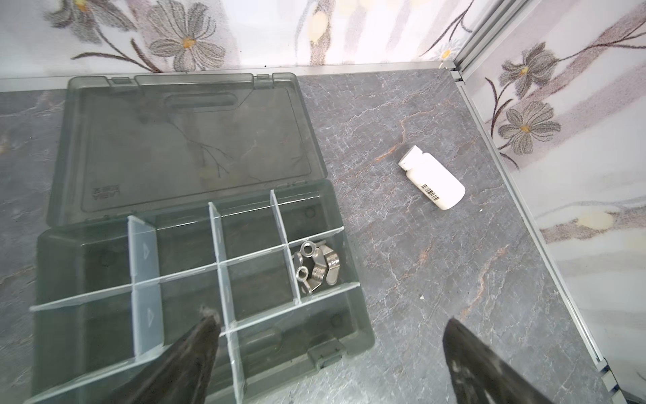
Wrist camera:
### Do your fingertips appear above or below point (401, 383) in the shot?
above

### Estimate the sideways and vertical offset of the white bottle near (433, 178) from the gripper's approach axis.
165 mm right; 44 mm down

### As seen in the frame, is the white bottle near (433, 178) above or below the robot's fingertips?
above

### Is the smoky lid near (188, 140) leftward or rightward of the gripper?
left

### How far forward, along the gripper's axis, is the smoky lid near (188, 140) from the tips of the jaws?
252 mm

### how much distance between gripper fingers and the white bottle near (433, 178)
319 mm

